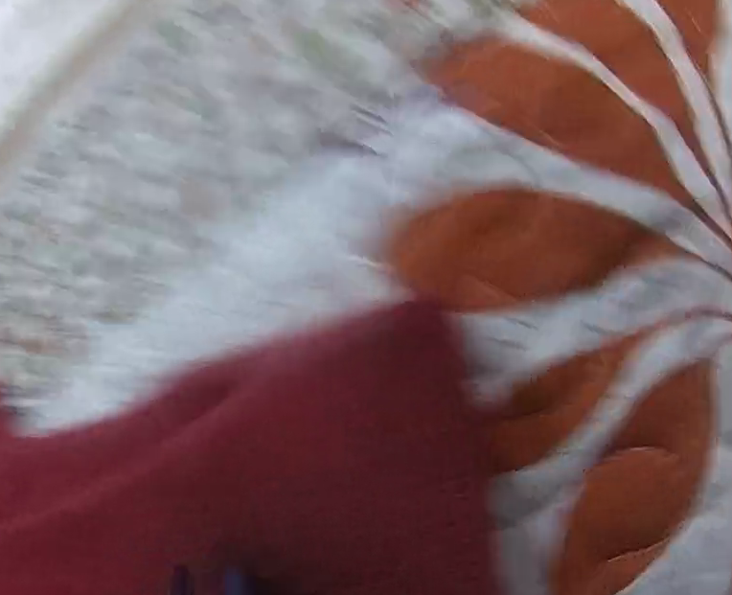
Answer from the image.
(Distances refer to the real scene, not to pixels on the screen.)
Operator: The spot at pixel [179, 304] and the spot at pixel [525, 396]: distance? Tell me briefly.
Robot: It's about 120 mm.
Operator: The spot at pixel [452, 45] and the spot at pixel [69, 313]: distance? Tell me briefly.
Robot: It's about 185 mm.
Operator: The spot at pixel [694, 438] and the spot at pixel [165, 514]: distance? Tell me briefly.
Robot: It's about 115 mm.
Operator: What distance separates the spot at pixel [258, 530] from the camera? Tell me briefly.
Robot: 115 mm or so.
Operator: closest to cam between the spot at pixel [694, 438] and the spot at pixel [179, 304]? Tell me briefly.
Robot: The spot at pixel [694, 438] is the nearer one.
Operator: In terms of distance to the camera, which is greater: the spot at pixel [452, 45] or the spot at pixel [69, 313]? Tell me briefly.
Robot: That would be the spot at pixel [69, 313].
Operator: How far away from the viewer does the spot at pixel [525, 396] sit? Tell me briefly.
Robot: 111 mm.
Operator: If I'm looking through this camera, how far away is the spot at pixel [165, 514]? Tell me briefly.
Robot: The depth is 125 mm.
